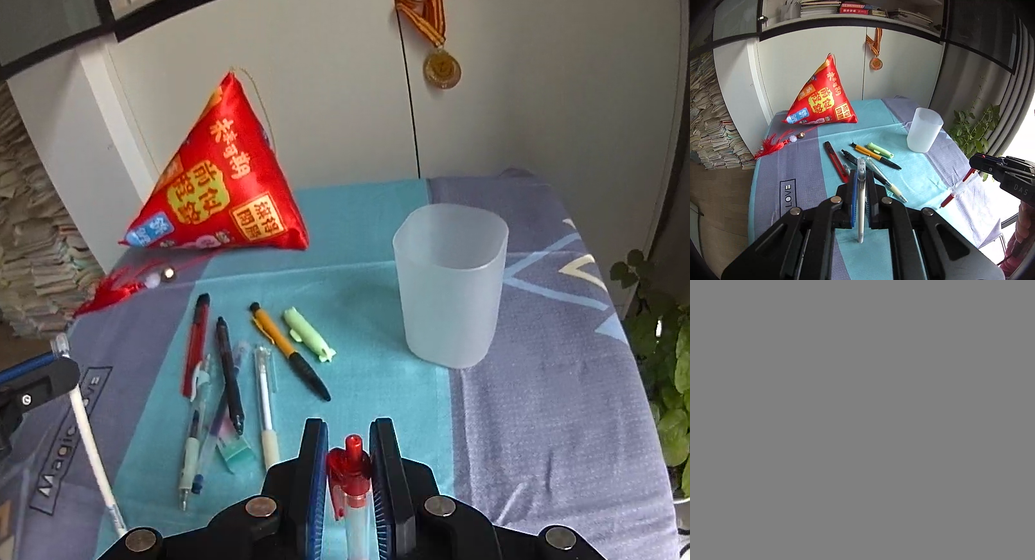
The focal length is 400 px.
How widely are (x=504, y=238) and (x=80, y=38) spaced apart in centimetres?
72.5

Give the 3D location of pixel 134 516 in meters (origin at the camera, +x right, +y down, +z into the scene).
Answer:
(-0.152, 0.163, 0.215)

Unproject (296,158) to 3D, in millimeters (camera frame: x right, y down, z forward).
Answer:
(-89, -226, 706)

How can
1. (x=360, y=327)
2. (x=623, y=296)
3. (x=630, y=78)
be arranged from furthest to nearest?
1. (x=623, y=296)
2. (x=630, y=78)
3. (x=360, y=327)

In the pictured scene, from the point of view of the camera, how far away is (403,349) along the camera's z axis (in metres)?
0.294

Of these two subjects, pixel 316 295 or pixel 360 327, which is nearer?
pixel 360 327

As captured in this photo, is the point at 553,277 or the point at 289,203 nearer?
the point at 553,277

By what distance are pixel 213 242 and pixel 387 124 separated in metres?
0.386

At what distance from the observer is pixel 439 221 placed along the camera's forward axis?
0.265 m

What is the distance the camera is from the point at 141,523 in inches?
8.30

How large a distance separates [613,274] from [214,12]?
0.772 meters

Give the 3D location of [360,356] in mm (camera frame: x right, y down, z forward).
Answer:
(12, 58, 296)

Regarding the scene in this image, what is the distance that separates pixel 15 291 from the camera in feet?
3.690

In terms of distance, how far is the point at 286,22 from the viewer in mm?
537

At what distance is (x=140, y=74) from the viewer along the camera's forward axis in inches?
23.65

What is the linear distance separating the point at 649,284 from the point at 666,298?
0.136 ft

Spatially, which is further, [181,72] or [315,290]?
[181,72]

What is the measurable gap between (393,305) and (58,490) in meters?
0.336

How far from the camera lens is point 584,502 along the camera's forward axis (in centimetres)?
17.5

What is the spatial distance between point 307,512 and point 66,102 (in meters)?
0.829

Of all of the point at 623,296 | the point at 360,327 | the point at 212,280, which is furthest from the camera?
the point at 623,296

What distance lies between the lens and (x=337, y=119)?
646mm

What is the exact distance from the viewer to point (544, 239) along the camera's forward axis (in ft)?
1.180
